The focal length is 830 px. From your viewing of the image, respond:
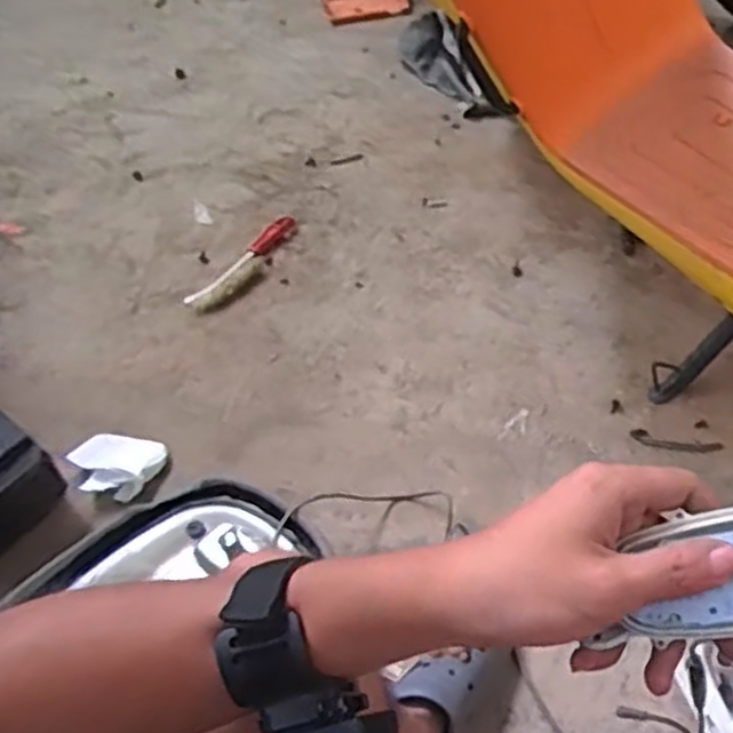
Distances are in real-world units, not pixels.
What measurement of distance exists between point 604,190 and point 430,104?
2.047 ft

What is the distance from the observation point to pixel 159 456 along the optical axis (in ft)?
3.557

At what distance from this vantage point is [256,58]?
65.86 inches

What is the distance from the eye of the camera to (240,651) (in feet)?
1.128

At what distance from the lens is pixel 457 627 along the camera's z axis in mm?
316

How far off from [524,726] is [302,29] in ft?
4.651

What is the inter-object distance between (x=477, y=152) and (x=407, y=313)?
0.388 metres

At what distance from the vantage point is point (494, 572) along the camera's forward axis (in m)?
0.315

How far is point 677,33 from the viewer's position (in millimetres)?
1027

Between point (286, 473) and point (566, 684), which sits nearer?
point (566, 684)

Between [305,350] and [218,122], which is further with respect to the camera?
[218,122]

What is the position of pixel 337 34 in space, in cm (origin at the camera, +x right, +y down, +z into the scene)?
(-4.0, -65.0, 172.1)

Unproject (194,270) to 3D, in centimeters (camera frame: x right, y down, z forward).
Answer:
(-23.6, -13.7, 130.5)

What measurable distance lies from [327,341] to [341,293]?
0.309 ft

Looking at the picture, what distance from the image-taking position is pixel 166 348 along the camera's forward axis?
4.002ft

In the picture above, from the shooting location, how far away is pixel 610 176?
3.291 feet

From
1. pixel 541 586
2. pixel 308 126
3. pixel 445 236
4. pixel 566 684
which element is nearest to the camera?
pixel 541 586

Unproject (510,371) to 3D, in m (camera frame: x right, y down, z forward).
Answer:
(0.201, 0.007, 1.124)

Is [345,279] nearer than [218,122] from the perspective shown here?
Yes

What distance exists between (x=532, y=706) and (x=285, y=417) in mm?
489

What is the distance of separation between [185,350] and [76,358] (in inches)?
5.28

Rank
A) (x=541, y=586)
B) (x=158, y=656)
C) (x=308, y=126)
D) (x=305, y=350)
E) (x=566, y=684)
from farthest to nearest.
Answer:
(x=308, y=126), (x=305, y=350), (x=566, y=684), (x=158, y=656), (x=541, y=586)

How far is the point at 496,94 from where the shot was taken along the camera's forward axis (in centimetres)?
107.1
